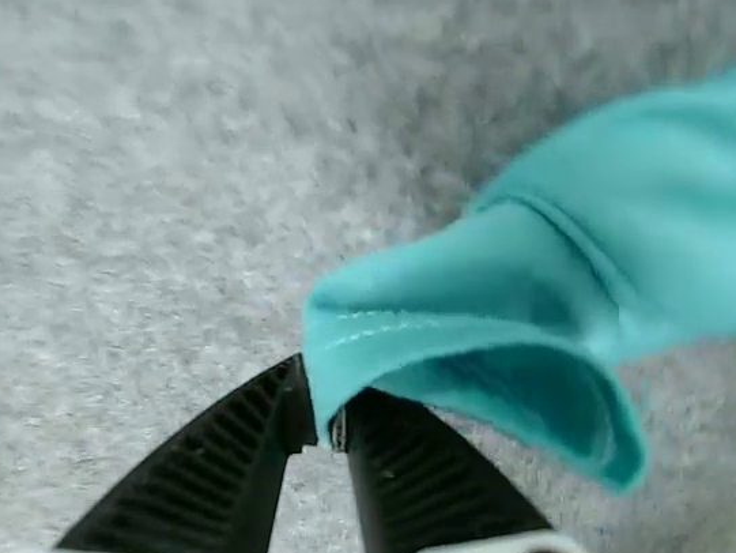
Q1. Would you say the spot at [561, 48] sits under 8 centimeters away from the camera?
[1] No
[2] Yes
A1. [1]

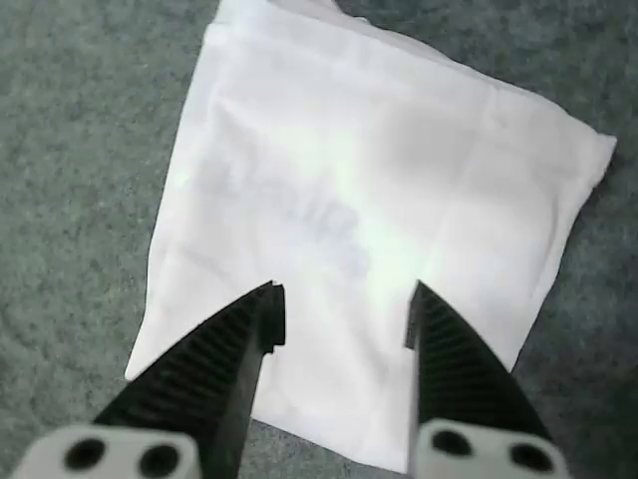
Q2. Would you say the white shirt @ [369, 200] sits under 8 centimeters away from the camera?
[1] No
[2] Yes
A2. [1]

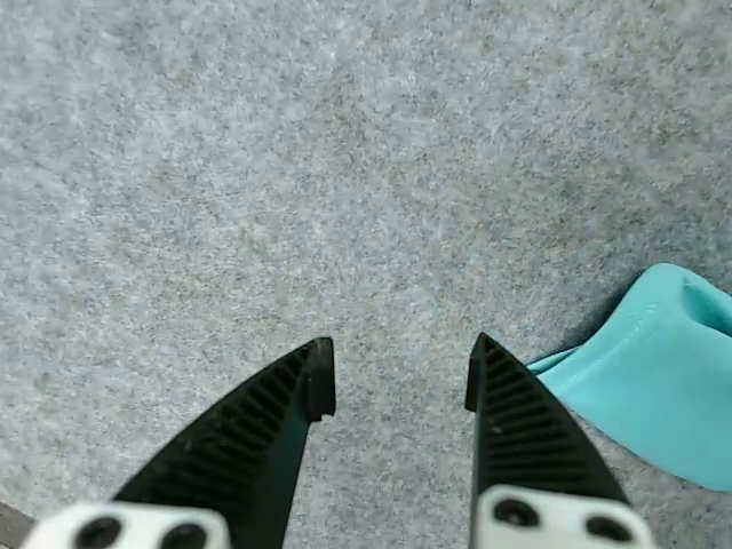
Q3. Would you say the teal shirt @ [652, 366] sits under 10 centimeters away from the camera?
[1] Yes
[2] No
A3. [2]

